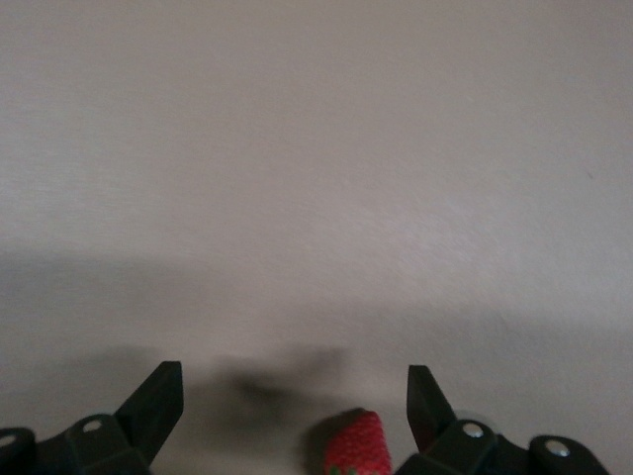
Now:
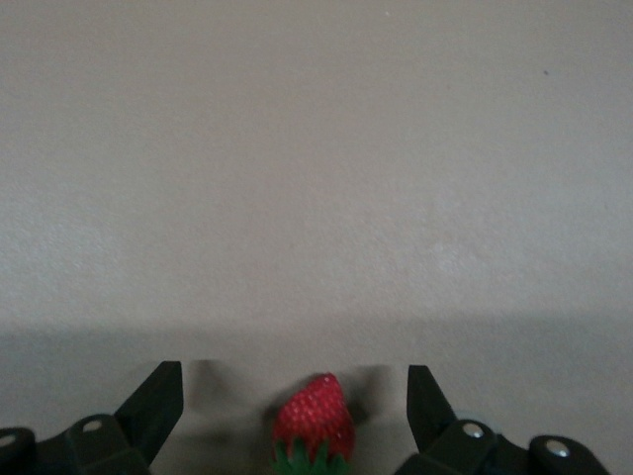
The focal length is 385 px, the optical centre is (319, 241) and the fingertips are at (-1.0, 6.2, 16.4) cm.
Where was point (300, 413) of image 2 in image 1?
[353, 446]
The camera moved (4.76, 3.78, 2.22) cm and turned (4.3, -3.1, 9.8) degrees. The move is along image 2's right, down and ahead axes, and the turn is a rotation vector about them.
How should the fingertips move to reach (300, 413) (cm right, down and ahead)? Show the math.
Same point in image 1: (353, 446)
Lens distortion: small
Without the rotation = (353, 446) rotated by (-4.3, 3.1, -9.8) degrees = (415, 475)
Shift in x = 415 - 300 = 115 px
Pixels from centre = 415 - 319 = 96 px
Depth = (focal length * move right - pixels from centre * move ahead) / shift = (385 * 4.76 - 96 * 2.22) / 115 = (1832.6 - 213.12) / 115 = 1619.48 / 115 = 14.1 cm
Right of the camera = (x - centre x) * depth / focal length = (300 - 319) * 14.1 / 385 = -0.7 cm
Down from the camera = (y - centre y) * depth / focal length = (413 - 241) * 14.1 / 385 = 6.3 cm
From the fingertips = (right, down, depth) - fingertips = (-0.7, 6.3, 14.1) - (-1.0, 6.2, 16.4) = (0.3, 0.1, -2.3) cm
Would closing now pinch that exact spot? yes
